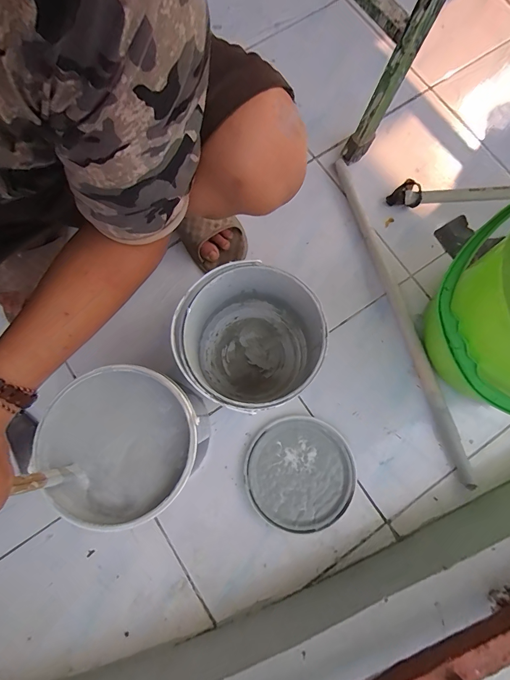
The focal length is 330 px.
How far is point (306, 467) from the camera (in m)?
0.523
